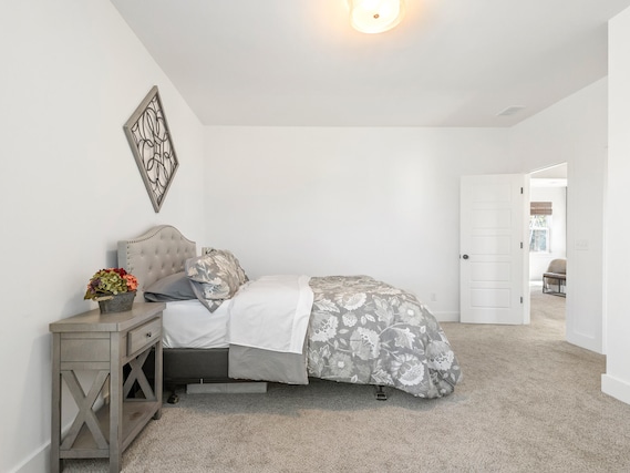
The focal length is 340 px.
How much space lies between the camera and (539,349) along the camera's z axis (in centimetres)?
362

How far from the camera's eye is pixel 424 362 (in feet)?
7.67

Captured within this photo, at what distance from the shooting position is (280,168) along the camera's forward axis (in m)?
4.78

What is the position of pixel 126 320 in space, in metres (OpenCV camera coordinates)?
(-0.91, 0.41, 1.61)

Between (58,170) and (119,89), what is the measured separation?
0.95 meters

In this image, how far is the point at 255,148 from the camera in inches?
187

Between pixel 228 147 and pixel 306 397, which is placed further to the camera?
pixel 228 147

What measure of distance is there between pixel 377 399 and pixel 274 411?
74 cm

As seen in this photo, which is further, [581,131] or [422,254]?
[422,254]

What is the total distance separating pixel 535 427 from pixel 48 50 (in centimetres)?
341

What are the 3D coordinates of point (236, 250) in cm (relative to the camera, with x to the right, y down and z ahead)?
(-111, 20, 473)

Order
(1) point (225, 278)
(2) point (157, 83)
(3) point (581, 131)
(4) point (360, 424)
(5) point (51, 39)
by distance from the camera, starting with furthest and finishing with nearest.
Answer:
(3) point (581, 131), (2) point (157, 83), (1) point (225, 278), (4) point (360, 424), (5) point (51, 39)

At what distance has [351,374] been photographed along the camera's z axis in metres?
2.36

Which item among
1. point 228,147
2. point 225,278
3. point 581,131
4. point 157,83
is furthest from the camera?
point 228,147

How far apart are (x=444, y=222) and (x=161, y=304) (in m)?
4.04

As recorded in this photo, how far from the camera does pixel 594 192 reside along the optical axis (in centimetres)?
363

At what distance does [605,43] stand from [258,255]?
13.4 ft

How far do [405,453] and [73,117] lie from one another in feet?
8.42

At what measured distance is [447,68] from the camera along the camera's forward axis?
10.4 feet

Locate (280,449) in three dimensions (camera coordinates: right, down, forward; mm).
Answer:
(-191, 1164, 1853)

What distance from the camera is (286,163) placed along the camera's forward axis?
15.7ft

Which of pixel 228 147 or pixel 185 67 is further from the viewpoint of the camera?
pixel 228 147

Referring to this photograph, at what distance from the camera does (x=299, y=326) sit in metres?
2.36
